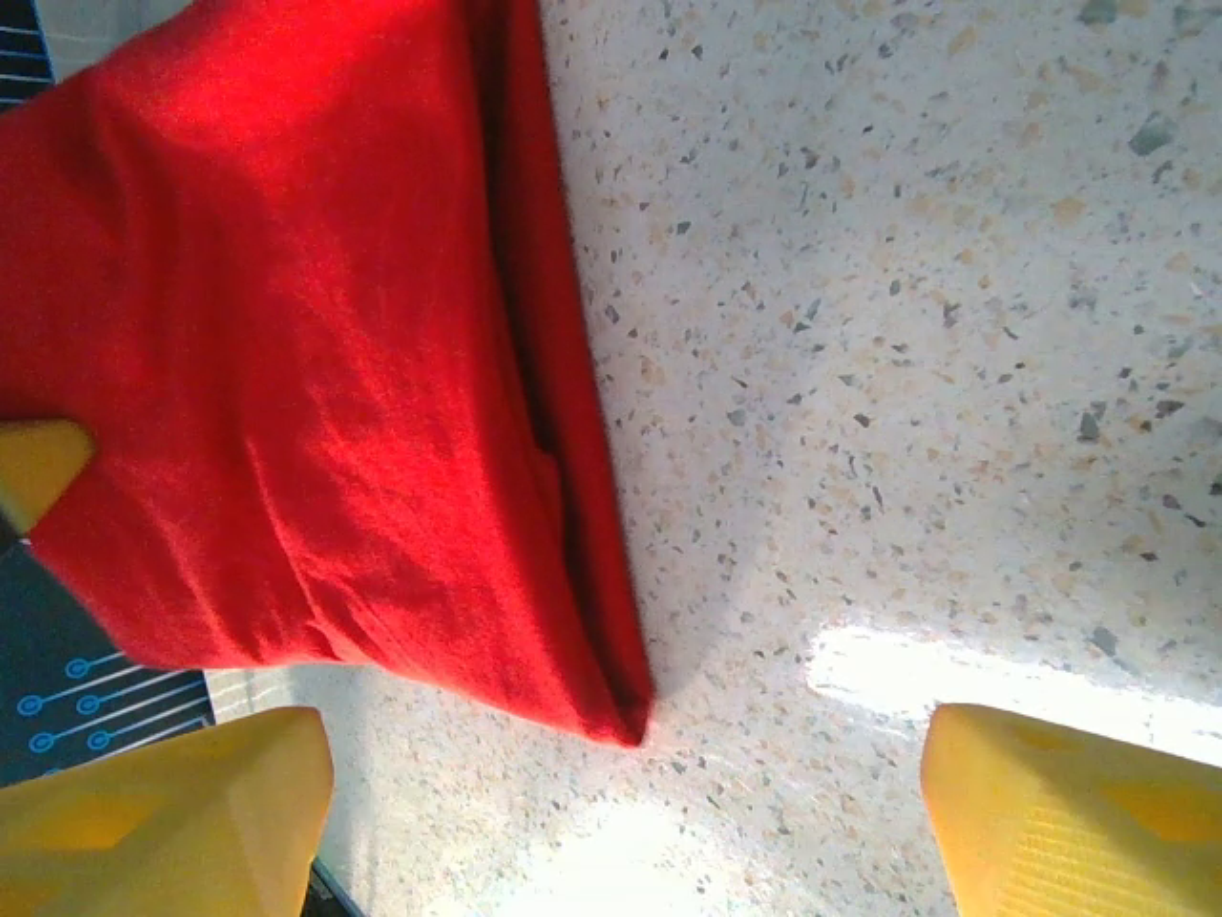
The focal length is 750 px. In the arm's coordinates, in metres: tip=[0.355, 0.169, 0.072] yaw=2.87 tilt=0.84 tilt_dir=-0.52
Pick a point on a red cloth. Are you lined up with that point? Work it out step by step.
Red cloth: pixel (287, 256)
Going straight down, the gripper lands at: (878, 593)
Gap right in the picture ≈ -0.180 m
Gap up in the picture ≈ 0.059 m
Picture right, in the arm's axes = (cos(yaw), sin(yaw)) = (cos(2.87), sin(2.87)) = (-0.963, 0.268)
Picture up, in the arm's axes = (-sin(yaw), cos(yaw)) = (-0.268, -0.963)
Move = gap right × picture right + gap up × picture up = -0.180 × (-0.963, 0.268) + 0.059 × (-0.268, -0.963) = (0.158, -0.105) m
New position = tip + move = (0.355, 0.169) + (0.158, -0.105) = (0.513, 0.064) m
Distance to move = √(0.158² + (-0.105)²) = 0.190 m
Lined up (within 0.02 m)? 0.190 ≥ 0.02, so no
